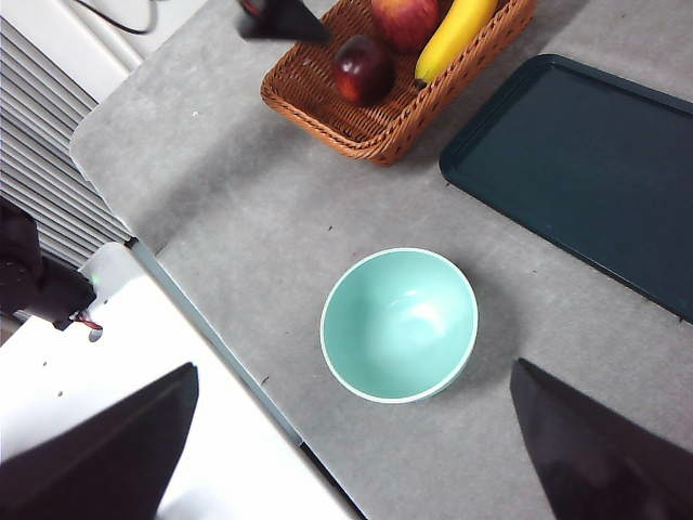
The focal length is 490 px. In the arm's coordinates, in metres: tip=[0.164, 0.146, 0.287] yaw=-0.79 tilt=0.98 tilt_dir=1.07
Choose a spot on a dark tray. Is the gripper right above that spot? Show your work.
Dark tray: pixel (590, 163)
Going straight down, the gripper lands at: (500, 493)
Gap right in the picture ≈ 0.111 m
Gap up in the picture ≈ 0.249 m
Picture right, in the arm's axes = (cos(yaw), sin(yaw)) = (cos(-0.79), sin(-0.79)) = (0.704, -0.710)
Picture up, in the arm's axes = (-sin(yaw), cos(yaw)) = (0.710, 0.704)
Move = gap right × picture right + gap up × picture up = 0.111 × (0.704, -0.710) + 0.249 × (0.710, 0.704) = (0.255, 0.096) m
Target = tip + move = (0.164, 0.146) + (0.255, 0.096) = (0.419, 0.242) m
Distance to move = √(0.255² + 0.096²) = 0.272 m
Lined up (within 0.02 m)? 0.272 ≥ 0.02, so no
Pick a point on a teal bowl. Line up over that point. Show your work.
Teal bowl: pixel (400, 323)
Going straight down, the gripper lands at: (500, 493)
Gap right in the picture ≈ -0.061 m
Gap up in the picture ≈ 0.128 m
Picture right, in the arm's axes = (cos(yaw), sin(yaw)) = (cos(-0.79), sin(-0.79)) = (0.704, -0.710)
Picture up, in the arm's axes = (-sin(yaw), cos(yaw)) = (0.710, 0.704)
Move = gap right × picture right + gap up × picture up = -0.061 × (0.704, -0.710) + 0.128 × (0.710, 0.704) = (0.048, 0.133) m
Target = tip + move = (0.164, 0.146) + (0.048, 0.133) = (0.212, 0.279) m
Distance to move = √(0.048² + 0.133²) = 0.141 m
Already lined up (within 0.02 m)? 0.141 ≥ 0.02, so no
